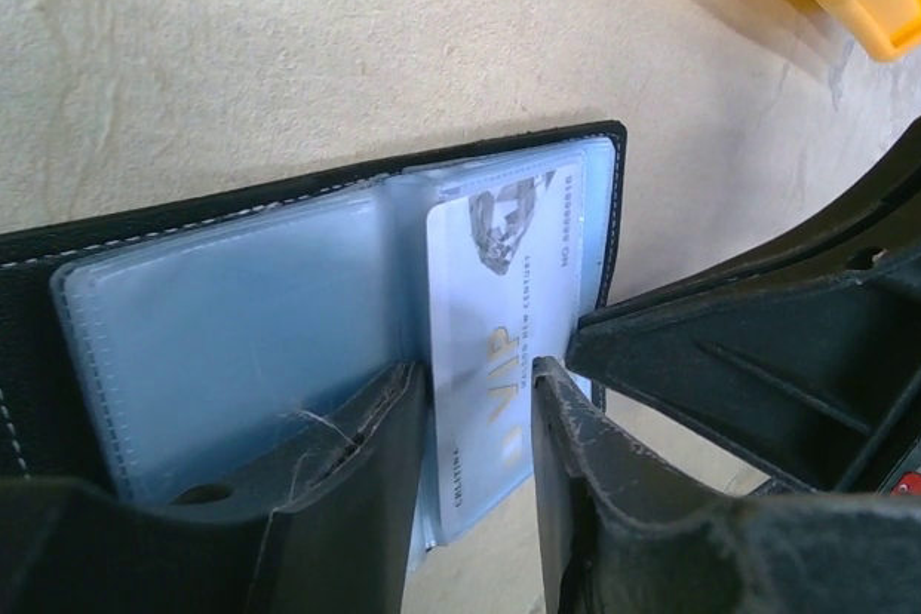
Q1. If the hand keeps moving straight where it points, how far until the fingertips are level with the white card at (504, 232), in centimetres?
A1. roughly 3 centimetres

